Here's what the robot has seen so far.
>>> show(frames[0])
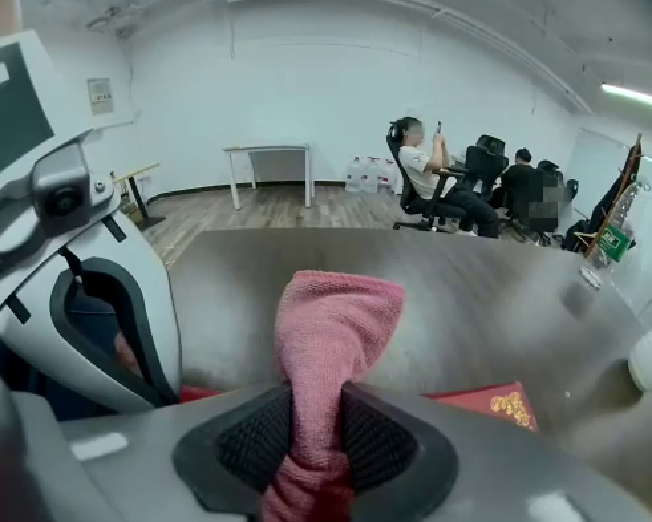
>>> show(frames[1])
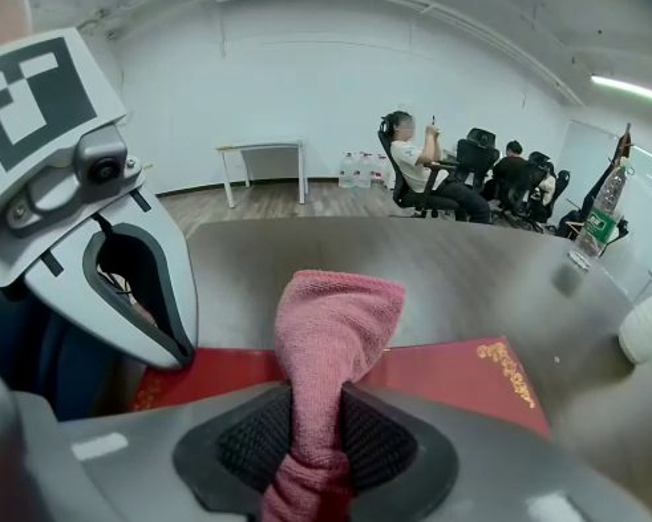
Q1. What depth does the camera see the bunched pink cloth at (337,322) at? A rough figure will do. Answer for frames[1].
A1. Its depth is about 0.1m.

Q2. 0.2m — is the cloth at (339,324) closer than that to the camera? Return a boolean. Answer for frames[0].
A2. true

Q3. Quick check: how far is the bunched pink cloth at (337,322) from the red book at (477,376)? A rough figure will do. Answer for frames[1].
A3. Straight line: 0.1m.

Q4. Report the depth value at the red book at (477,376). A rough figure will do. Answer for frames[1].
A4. 0.1m, roughly.

